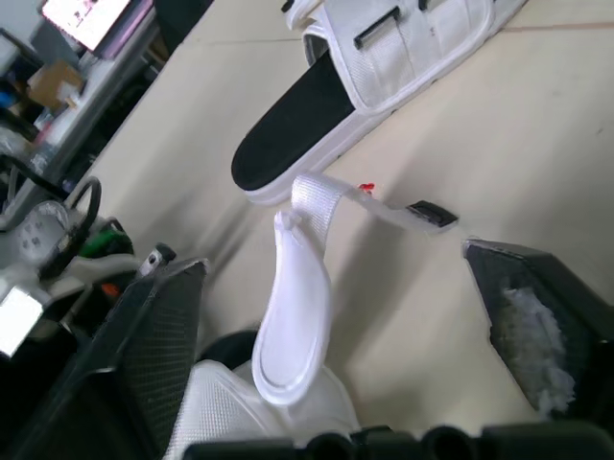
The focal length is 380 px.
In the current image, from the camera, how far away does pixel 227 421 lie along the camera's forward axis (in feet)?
0.43

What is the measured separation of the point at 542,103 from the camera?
0.642 ft

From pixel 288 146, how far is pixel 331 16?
9.1cm

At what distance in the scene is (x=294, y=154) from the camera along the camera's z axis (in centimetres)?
27.5

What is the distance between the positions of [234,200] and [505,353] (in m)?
0.28

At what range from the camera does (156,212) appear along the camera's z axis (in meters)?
0.42

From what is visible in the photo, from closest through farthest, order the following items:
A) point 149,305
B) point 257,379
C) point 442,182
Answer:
1. point 149,305
2. point 257,379
3. point 442,182

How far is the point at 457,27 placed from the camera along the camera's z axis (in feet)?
0.75

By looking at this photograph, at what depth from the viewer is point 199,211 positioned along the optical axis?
1.181 ft

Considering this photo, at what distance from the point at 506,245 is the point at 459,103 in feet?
0.55

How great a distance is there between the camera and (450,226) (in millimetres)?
192

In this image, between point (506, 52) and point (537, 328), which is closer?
point (537, 328)

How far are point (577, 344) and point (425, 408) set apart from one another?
0.12 metres

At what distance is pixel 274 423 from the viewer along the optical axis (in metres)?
0.13

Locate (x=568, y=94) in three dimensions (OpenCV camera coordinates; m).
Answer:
(0.132, -0.071, 0.189)

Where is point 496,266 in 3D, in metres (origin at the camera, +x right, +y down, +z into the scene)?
(0.043, 0.008, 0.087)

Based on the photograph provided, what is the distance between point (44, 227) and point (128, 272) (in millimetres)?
83

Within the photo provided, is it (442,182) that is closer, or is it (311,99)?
(442,182)

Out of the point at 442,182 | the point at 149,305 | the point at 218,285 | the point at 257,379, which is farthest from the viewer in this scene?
the point at 218,285

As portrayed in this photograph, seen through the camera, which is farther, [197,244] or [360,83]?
[197,244]

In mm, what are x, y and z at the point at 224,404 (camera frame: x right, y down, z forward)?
(-30, 61, 133)

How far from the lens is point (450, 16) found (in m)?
0.23

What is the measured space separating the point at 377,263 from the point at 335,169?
3.43 inches
